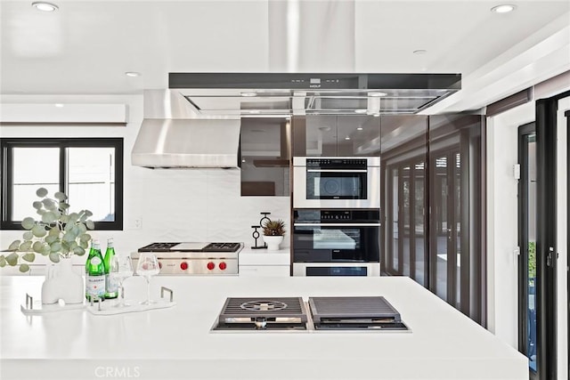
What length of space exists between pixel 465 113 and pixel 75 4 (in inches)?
115

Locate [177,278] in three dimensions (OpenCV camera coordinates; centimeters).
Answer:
(-56, 46, 256)

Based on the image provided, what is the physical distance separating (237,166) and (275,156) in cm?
34

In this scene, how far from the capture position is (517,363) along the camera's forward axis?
1.37m

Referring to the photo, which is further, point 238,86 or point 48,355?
point 238,86

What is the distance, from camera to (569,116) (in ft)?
9.41

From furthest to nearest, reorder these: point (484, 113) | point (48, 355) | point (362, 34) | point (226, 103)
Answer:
1. point (484, 113)
2. point (362, 34)
3. point (226, 103)
4. point (48, 355)

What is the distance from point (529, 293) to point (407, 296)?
6.15 feet

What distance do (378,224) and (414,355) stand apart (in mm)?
2631

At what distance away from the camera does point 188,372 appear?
1.37 meters

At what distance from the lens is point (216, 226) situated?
459cm

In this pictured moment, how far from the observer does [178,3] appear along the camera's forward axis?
7.86 ft

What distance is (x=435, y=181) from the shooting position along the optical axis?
13.0ft

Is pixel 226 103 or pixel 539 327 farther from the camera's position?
pixel 539 327

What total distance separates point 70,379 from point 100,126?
354 centimetres

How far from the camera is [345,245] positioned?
4.02m

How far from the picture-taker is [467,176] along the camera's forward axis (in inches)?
153

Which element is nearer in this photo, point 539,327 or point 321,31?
point 321,31

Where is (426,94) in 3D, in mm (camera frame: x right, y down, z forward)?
(571, -385, 1994)

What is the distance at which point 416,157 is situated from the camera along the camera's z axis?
13.2ft

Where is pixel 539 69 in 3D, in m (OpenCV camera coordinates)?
(1.41, -0.67, 2.74)

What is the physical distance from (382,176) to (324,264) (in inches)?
33.9

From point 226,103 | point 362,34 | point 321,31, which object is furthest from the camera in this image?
point 362,34
